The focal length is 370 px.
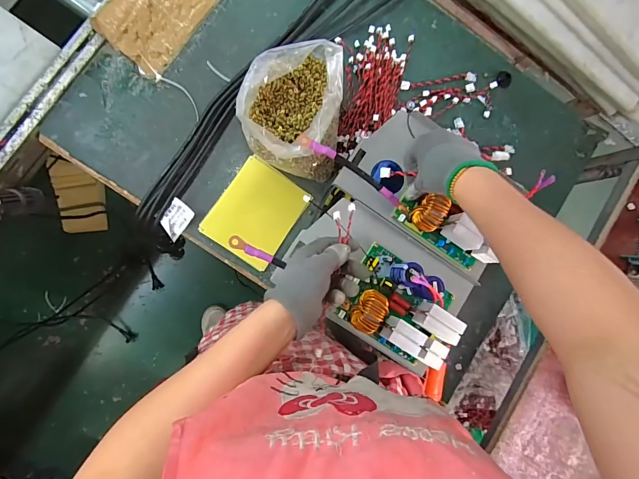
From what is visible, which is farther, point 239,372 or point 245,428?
point 239,372

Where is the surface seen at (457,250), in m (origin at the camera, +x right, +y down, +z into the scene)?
(0.210, 0.017, 0.575)

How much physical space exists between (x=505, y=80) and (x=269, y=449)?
2.434ft

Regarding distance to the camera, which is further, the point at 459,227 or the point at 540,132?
the point at 540,132

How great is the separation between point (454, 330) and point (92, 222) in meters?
1.186

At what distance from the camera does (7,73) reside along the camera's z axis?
0.534m

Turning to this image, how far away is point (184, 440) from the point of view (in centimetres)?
23.5

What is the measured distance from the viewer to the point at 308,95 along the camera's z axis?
0.553 metres

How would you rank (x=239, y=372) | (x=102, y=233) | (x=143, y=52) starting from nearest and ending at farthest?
(x=239, y=372)
(x=143, y=52)
(x=102, y=233)

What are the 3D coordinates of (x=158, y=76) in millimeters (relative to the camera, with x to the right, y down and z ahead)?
(-264, -266, 585)

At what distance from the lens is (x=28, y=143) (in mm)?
550

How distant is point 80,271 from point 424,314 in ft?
3.883

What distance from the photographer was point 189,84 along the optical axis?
60.1cm

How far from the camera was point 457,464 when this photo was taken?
21.7 cm

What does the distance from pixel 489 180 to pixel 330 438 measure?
30.7 cm

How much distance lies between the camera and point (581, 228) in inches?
31.34

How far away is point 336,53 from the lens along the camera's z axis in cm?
49.8

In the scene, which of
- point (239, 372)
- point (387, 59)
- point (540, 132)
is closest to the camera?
point (239, 372)

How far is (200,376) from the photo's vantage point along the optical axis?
0.341 m

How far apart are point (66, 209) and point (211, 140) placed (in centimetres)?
85.4

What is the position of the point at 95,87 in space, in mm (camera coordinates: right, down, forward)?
(-353, -238, 557)

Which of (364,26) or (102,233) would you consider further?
(102,233)

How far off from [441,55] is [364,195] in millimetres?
341
